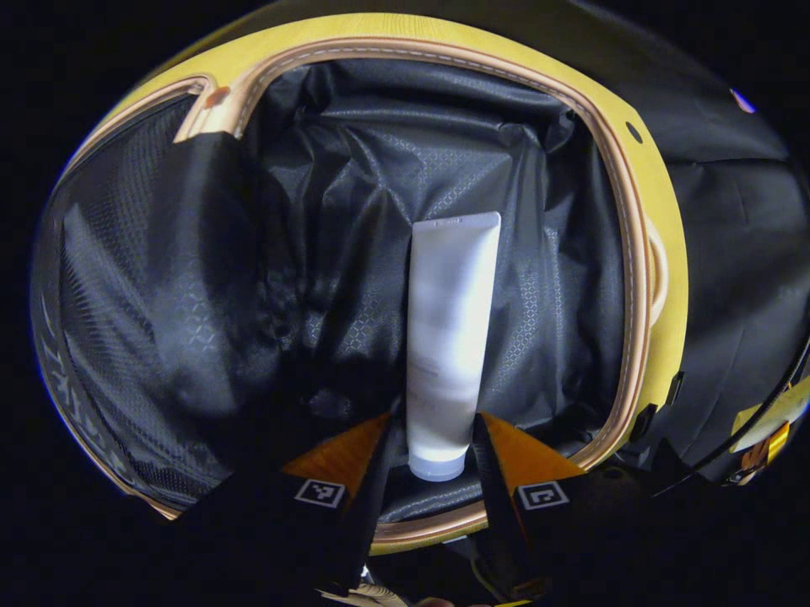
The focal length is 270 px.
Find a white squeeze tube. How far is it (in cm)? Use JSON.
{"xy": [454, 243], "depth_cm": 11.5}
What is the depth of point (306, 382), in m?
0.130
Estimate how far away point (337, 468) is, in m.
0.081
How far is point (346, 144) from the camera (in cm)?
12.1
